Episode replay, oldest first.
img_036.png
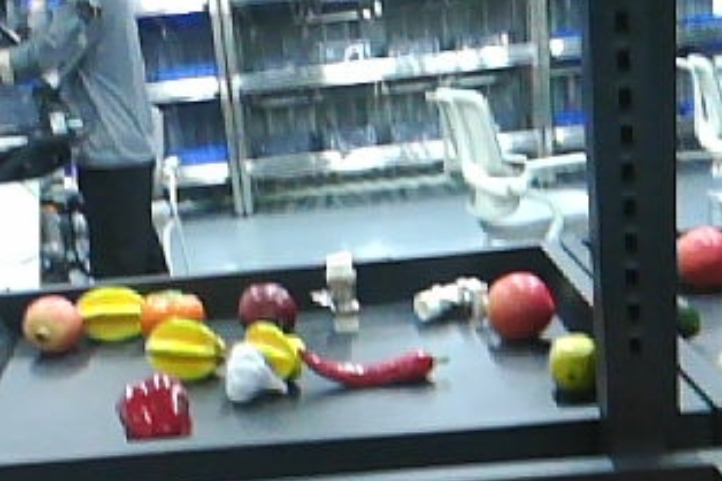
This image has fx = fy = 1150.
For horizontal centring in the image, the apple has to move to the left.
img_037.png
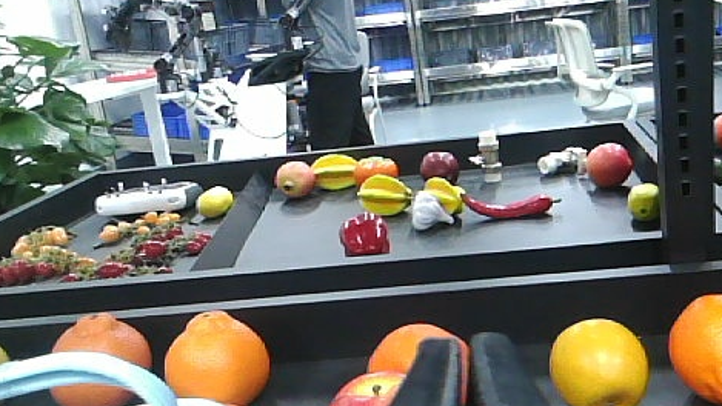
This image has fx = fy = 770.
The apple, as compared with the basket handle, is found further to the right in the image.
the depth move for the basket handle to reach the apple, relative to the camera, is farther
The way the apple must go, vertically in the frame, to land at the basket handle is down.
